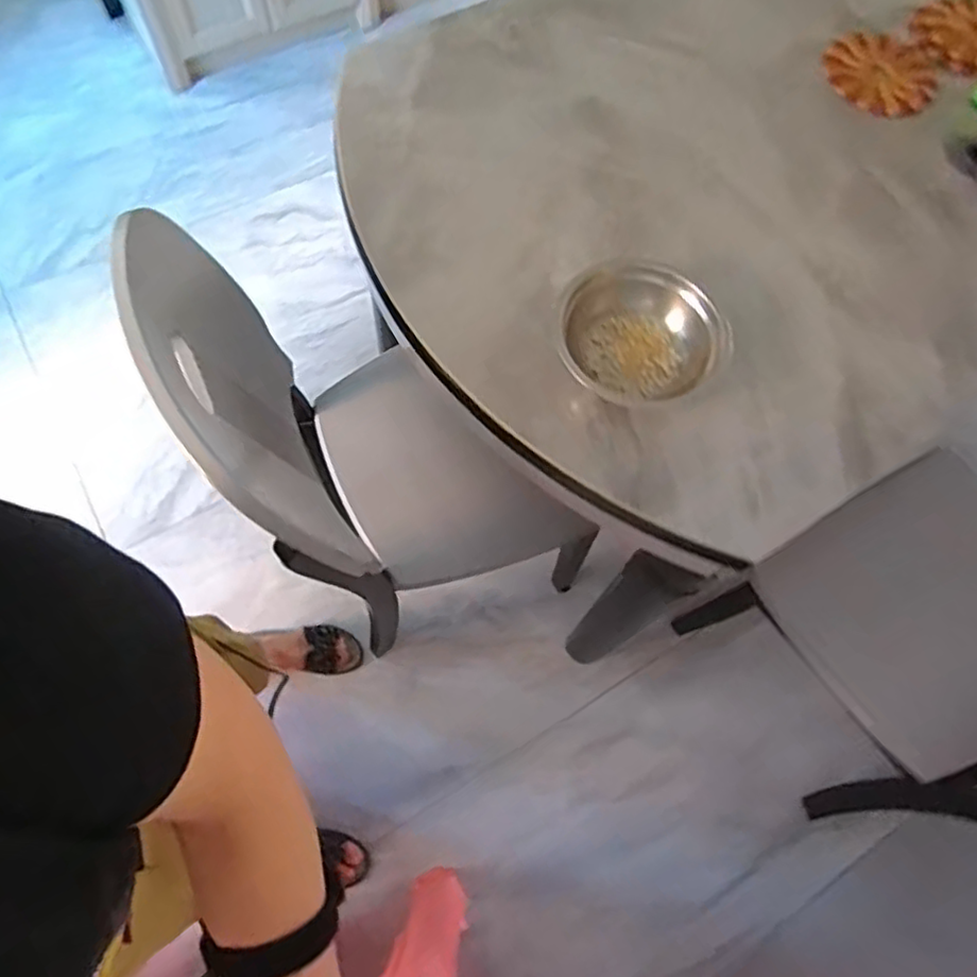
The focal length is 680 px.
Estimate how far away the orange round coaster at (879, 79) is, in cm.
95.4
